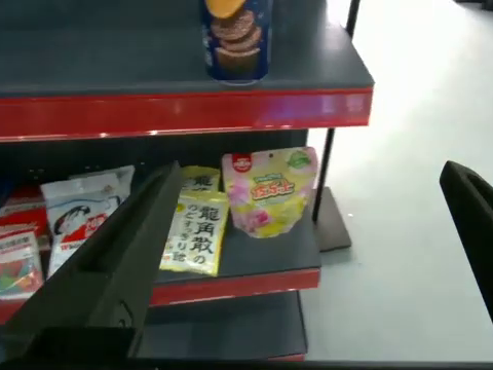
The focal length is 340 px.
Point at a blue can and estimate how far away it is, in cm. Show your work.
Pixel: (235, 19)
Edges: (203, 42), (269, 42)
Apparent span = 269 - 203 = 66 px
Physical span ~ 6.1 cm
Depth = focal length * physical span / apparent span = 340 * 6.1 / 66 = 31.4 cm
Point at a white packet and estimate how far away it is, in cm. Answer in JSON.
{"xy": [82, 199], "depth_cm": 68.4}
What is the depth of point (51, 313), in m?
0.067
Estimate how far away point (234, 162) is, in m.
0.591
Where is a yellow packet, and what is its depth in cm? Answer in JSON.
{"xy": [192, 251], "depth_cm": 66.8}
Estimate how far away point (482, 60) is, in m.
2.246
